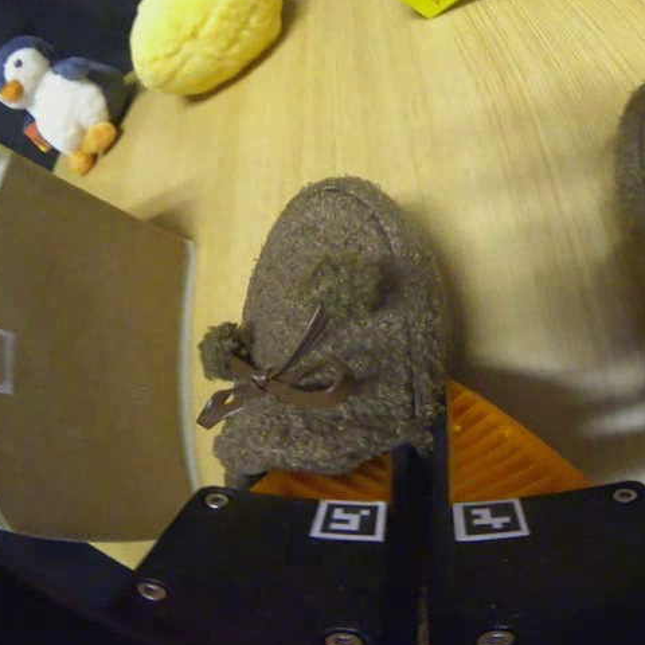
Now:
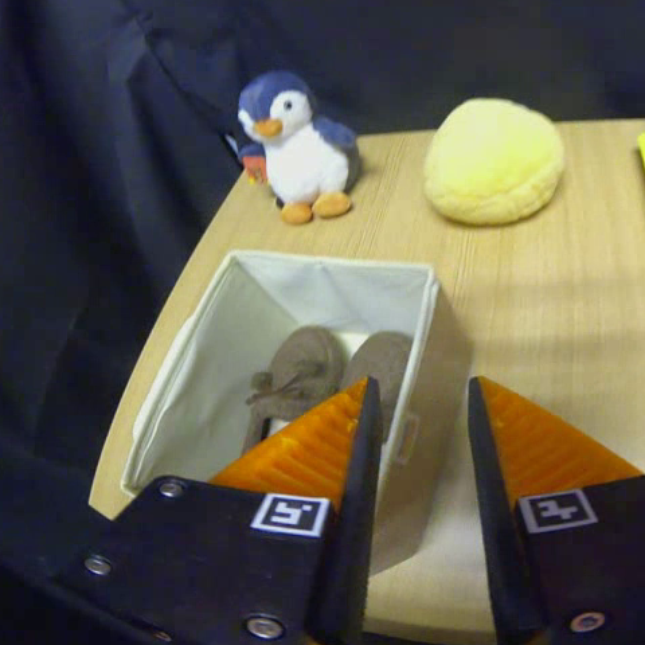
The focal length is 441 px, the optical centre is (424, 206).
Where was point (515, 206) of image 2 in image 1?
[215, 48]
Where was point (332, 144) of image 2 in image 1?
[76, 79]
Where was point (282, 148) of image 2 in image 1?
[35, 104]
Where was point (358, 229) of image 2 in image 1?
[124, 150]
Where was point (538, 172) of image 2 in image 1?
[219, 0]
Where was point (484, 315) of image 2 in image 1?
[211, 189]
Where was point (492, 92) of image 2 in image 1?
out of view
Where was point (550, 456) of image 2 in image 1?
on the gripper
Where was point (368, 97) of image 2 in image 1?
hidden
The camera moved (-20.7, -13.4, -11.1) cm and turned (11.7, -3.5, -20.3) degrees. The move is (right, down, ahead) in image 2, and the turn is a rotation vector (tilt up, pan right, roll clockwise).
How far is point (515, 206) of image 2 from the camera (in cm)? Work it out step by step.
Same point in image 1: (215, 48)
Lens distortion: too large to triangulate
Depth by eye: about 47.9 cm
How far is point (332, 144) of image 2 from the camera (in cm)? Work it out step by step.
Same point in image 1: (76, 79)
Lens distortion: too large to triangulate
Depth by eye: about 56.8 cm
